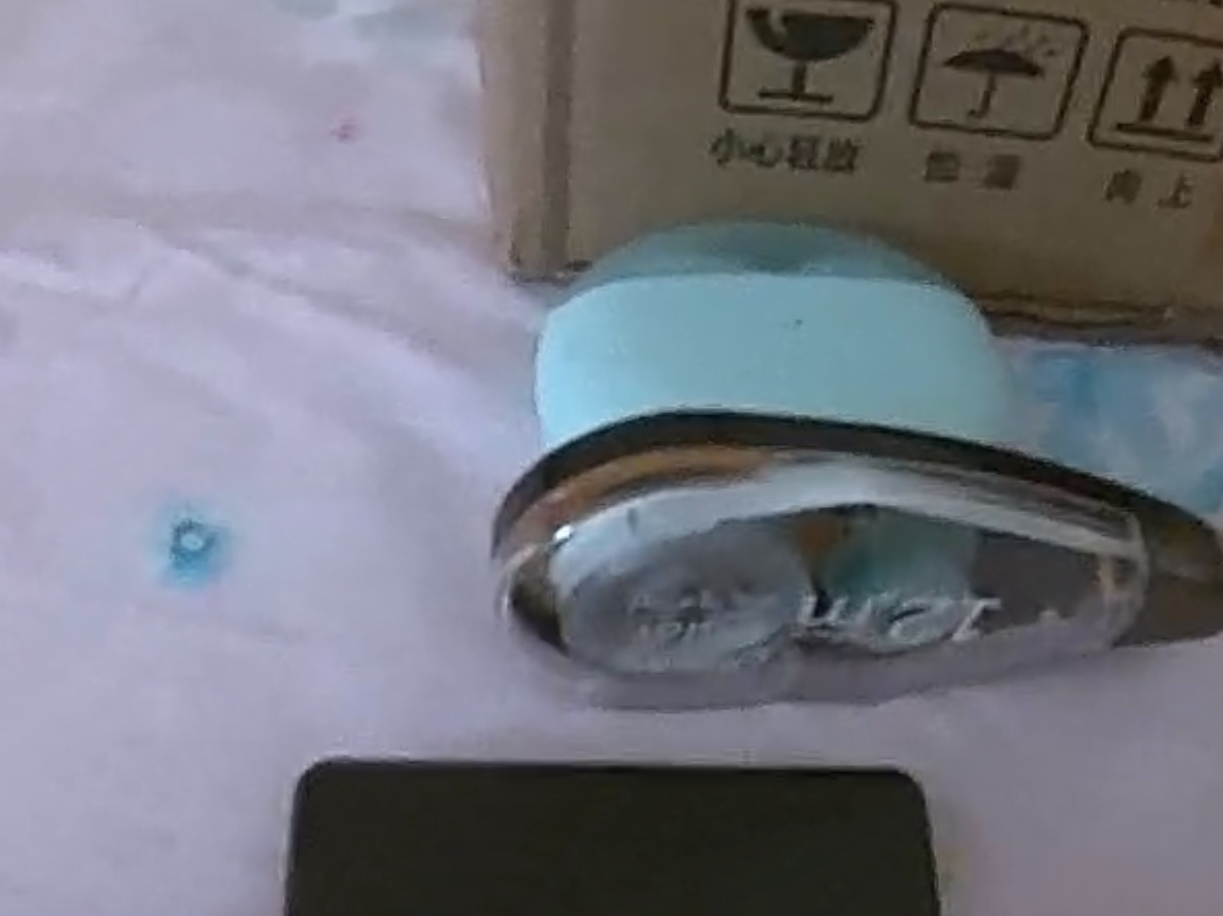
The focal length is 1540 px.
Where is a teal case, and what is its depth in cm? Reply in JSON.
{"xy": [762, 347], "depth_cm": 17.2}
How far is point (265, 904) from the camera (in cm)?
15.9
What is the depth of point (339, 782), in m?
0.159
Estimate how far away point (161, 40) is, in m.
0.239
